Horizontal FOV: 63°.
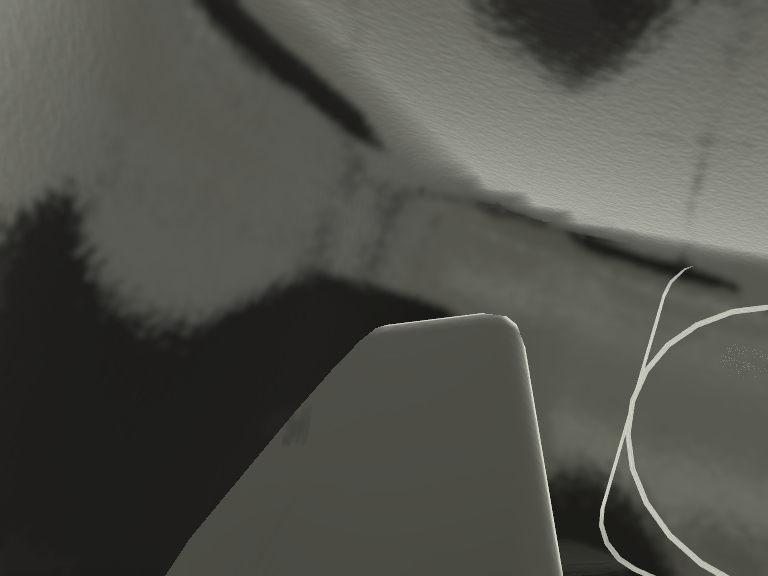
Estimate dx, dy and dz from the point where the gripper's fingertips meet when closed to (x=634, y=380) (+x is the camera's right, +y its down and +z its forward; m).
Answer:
(0.014, 0.032, -0.095)

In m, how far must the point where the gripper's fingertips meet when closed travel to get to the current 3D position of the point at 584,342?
0.098

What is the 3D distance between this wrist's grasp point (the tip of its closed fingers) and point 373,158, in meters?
0.106

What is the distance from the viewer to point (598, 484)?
61mm

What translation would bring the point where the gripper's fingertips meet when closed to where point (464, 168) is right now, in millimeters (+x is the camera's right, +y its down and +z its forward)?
(-3, 13, -101)

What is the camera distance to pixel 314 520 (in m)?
0.044

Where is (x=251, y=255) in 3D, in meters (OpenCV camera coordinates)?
(-0.009, -0.002, 0.044)

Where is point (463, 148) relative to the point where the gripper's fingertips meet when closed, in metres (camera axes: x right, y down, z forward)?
(-0.004, 0.012, -0.106)

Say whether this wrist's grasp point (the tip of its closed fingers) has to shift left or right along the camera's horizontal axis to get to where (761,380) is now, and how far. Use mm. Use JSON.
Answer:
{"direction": "right", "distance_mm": 23}

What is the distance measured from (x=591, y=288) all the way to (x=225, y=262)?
0.126 ft

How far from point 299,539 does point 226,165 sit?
0.026 m

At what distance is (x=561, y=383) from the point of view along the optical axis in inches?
2.50

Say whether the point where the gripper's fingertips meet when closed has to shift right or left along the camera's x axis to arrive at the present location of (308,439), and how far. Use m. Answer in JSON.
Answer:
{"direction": "left", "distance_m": 0.016}

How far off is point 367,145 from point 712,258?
0.109ft

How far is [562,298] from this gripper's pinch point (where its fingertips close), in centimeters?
9.6

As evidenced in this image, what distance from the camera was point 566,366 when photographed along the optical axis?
6.3cm

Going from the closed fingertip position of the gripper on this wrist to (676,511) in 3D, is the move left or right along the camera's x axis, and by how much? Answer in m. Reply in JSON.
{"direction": "right", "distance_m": 0.016}
